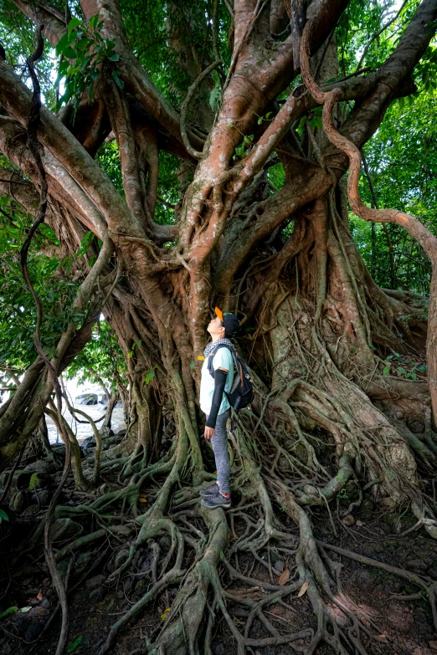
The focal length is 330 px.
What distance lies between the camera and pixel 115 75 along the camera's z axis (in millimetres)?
3041

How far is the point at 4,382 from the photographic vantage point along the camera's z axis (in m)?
2.81

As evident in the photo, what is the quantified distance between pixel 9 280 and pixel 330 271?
11.0 feet

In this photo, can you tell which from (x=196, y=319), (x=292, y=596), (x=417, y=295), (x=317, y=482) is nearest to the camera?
(x=292, y=596)

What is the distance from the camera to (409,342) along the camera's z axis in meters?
4.26

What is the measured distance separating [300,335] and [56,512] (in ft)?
9.64

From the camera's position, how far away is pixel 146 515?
2.72 metres

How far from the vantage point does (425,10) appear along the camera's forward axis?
3889 mm

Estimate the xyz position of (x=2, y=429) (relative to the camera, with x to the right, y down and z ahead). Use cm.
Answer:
(-153, 73, 237)

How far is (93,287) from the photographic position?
2.89 metres

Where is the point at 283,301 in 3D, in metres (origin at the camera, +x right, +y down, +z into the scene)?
(0.81, -0.32, 4.18)

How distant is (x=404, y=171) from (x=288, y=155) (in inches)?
145

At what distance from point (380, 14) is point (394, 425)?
17.8 feet

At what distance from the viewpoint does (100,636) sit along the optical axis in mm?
1889

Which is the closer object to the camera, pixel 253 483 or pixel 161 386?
pixel 253 483

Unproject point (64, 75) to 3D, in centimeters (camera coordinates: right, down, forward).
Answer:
(-128, -208, 276)

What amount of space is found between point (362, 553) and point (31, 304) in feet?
10.2

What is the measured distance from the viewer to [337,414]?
3162 mm

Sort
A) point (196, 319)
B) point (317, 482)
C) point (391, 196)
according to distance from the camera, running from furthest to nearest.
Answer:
point (391, 196), point (196, 319), point (317, 482)

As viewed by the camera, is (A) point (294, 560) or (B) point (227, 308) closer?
(A) point (294, 560)

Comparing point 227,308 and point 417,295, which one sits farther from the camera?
point 417,295

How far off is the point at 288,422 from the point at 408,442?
1.07 meters

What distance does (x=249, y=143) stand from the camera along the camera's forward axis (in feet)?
9.75
